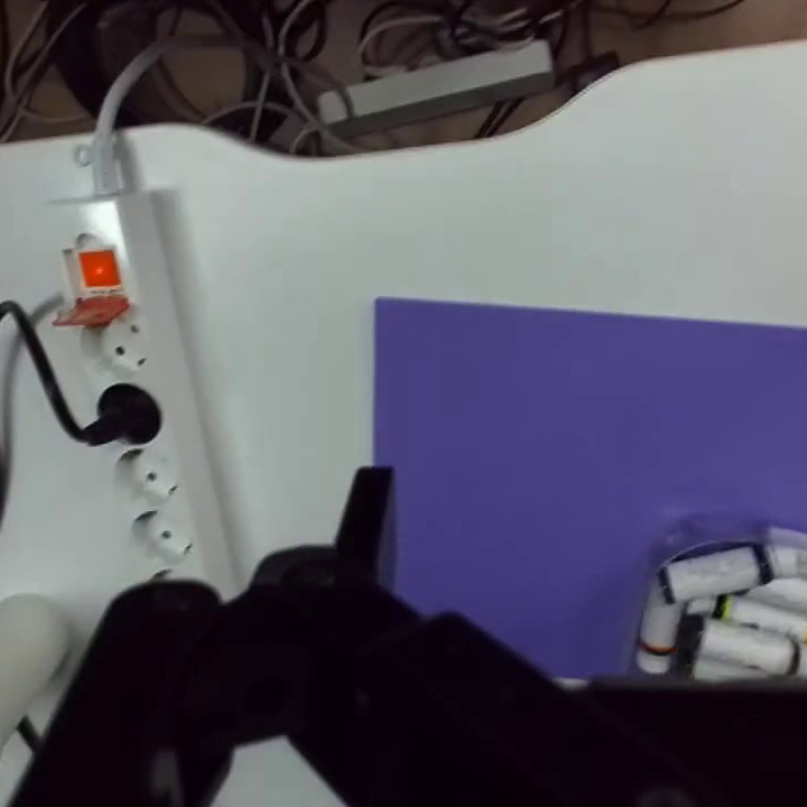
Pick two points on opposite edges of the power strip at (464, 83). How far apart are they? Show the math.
Physical size ≈ 32.1 cm
Edge pixels: (320, 118), (552, 63)
Size in the image = √((552 - 320)² + (118 - 63)²) = 238 px
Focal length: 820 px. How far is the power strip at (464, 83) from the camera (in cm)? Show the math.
Distance from the camera = focal length · physical size / size in the image = 820 · 32.1 / 238 = 110.6 cm
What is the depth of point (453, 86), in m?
1.09
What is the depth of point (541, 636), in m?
0.55
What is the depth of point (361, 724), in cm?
10.0
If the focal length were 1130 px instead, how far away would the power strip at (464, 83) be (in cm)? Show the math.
Distance from the camera = focal length · physical size / size in the image = 1130 · 32.1 / 238 = 152.4 cm
